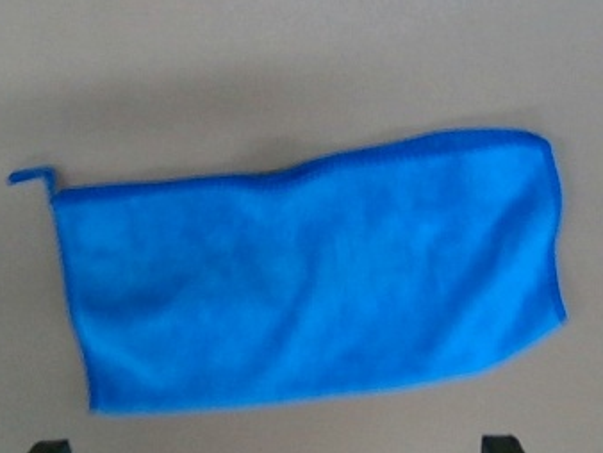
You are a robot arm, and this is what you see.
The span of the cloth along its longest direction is 28.2cm.
